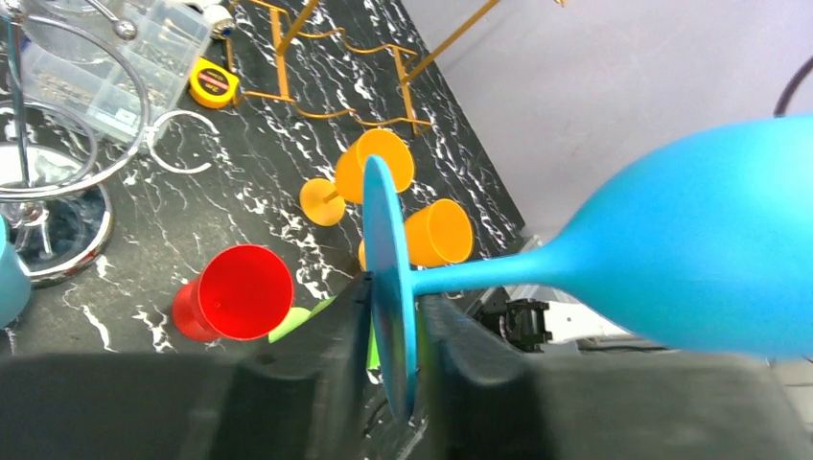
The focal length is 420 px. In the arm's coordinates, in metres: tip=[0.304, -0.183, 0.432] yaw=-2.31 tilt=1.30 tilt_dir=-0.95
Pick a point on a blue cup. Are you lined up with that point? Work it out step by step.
Blue cup: pixel (21, 287)
Spot straight below the gripper: (392, 283)
Offset right in the picture ≈ -0.124 m
Offset up in the picture ≈ 0.034 m
Picture right, in the arm's axes = (cos(yaw), sin(yaw)) = (cos(-2.31), sin(-2.31)) = (-0.674, -0.739)
Picture up, in the arm's axes = (-sin(yaw), cos(yaw)) = (0.739, -0.674)
Move = offset right × picture right + offset up × picture up = -0.124 × (-0.674, -0.739) + 0.034 × (0.739, -0.674) = (0.109, 0.069) m
Goal = tip + move = (0.304, -0.183) + (0.109, 0.069) = (0.413, -0.114) m
Length of the move = √(0.109² + 0.069²) = 0.129 m
Lined up (within 0.02 m)? 0.129 ≥ 0.02, so no
